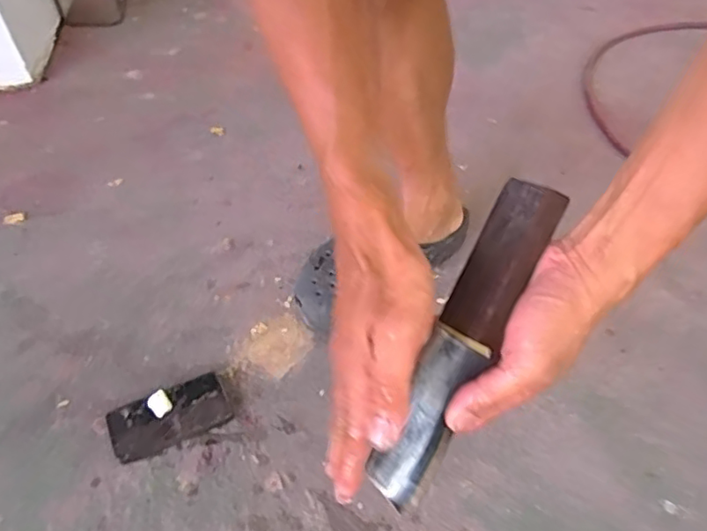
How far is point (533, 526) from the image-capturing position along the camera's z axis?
60.9 cm

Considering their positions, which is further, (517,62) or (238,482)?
(517,62)

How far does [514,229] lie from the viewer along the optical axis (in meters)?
0.390

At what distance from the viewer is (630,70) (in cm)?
110.9

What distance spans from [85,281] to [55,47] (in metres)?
0.551

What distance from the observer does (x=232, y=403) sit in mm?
682

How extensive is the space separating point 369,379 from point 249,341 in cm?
41.2

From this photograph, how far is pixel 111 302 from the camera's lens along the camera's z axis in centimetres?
75.8

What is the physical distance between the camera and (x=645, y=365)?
0.736 metres

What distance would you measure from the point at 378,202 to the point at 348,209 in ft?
0.061

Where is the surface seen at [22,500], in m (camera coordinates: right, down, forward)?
(-0.336, 0.239, 0.616)

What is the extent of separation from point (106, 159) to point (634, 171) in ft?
2.540

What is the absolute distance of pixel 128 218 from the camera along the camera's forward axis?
2.762 ft

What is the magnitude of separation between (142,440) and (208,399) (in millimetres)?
79

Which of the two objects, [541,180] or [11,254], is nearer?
[11,254]

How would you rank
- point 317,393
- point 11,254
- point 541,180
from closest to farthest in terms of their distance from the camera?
point 317,393
point 11,254
point 541,180

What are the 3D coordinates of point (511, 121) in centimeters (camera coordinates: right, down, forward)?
(26.4, -23.9, 99.3)

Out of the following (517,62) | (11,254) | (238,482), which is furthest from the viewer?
(517,62)

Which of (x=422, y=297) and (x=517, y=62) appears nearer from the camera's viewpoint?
(x=422, y=297)

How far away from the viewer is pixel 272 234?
839 mm

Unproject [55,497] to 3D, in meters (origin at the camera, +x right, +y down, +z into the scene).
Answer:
(-0.304, 0.237, 0.620)

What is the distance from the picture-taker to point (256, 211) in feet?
2.836

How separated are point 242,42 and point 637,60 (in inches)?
29.59
